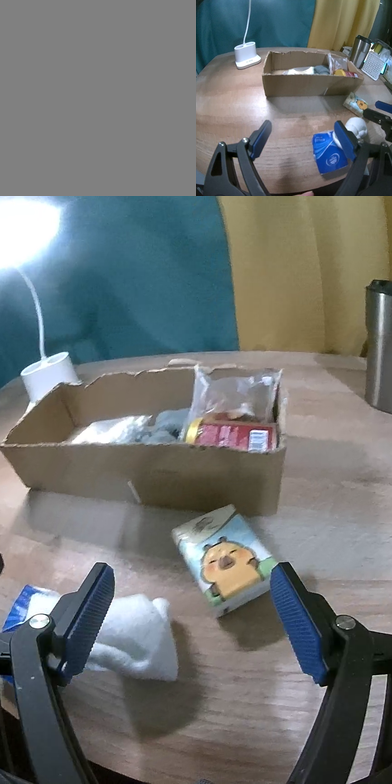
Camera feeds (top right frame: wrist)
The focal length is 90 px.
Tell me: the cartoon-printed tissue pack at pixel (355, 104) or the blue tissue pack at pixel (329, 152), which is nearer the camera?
the blue tissue pack
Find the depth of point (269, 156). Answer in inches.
5 inches
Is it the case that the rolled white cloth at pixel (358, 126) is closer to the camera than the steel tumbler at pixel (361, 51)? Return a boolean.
true
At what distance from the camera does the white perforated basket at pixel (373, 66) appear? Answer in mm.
290 millimetres
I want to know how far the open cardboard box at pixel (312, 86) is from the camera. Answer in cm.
19 centimetres
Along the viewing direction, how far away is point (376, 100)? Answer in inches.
9 inches
